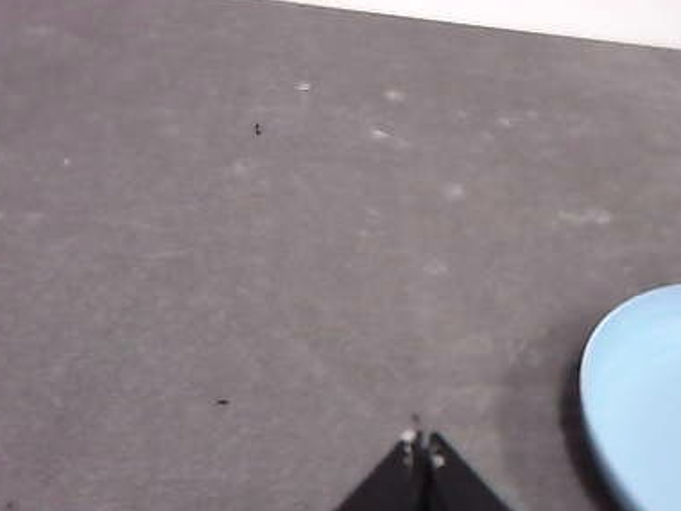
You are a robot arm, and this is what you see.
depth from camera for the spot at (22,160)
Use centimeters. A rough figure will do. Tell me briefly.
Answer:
The distance between the lens and the spot at (22,160) is 44 cm.
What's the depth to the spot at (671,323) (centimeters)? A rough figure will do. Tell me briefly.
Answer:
The camera sees the spot at (671,323) at a depth of 36 cm.
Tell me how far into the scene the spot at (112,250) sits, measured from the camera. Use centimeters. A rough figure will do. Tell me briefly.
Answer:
The spot at (112,250) appears at a camera distance of 38 cm.
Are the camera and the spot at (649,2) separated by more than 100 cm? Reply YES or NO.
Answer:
NO.
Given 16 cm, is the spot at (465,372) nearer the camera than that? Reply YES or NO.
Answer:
NO.
